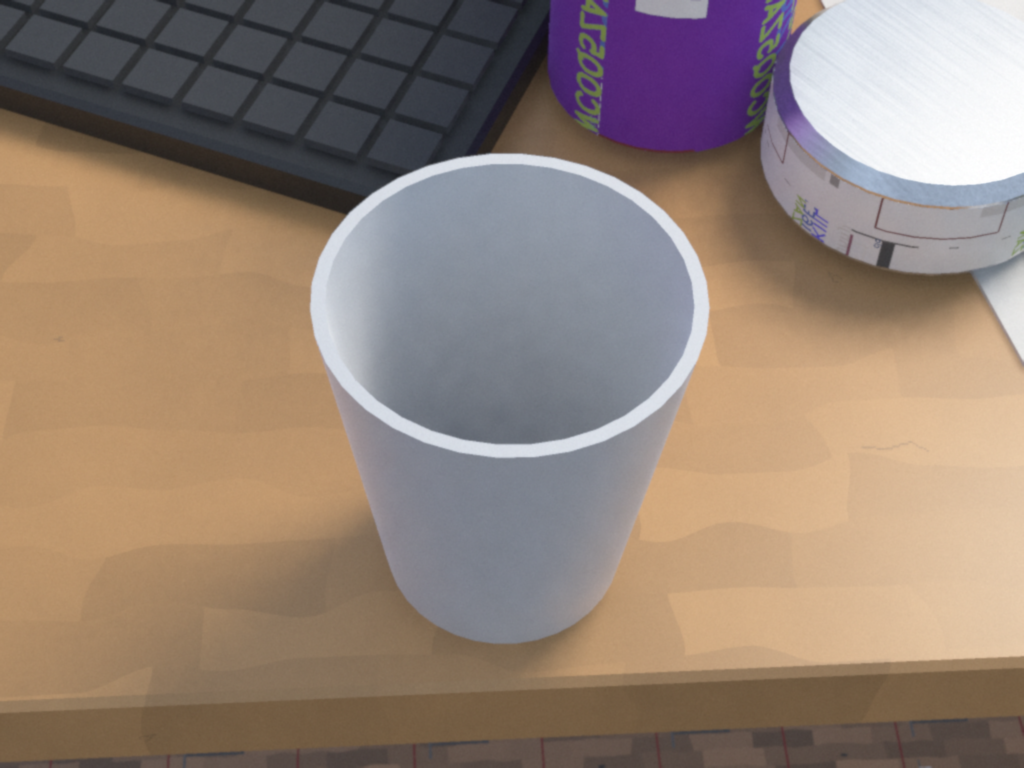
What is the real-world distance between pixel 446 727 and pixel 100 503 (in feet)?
0.33

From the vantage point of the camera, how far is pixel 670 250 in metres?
0.38

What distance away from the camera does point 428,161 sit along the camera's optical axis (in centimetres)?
49.7

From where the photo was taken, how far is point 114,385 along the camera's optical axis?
467mm

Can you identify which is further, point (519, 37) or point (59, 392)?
point (519, 37)

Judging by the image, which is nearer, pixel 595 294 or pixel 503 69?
pixel 595 294

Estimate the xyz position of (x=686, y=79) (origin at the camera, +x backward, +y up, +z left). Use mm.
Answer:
(-492, 83, -48)

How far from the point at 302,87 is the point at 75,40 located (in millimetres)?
70

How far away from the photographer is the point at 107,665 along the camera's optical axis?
417mm

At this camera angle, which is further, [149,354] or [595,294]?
[149,354]

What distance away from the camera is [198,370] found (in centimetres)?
47.1

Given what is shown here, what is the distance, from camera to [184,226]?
502 mm

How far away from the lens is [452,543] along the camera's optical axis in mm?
380

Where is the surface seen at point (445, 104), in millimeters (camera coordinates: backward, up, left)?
(-509, 79, 19)

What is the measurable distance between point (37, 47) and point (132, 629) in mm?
189

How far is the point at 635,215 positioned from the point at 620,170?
0.443 ft

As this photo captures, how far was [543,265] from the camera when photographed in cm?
40.9
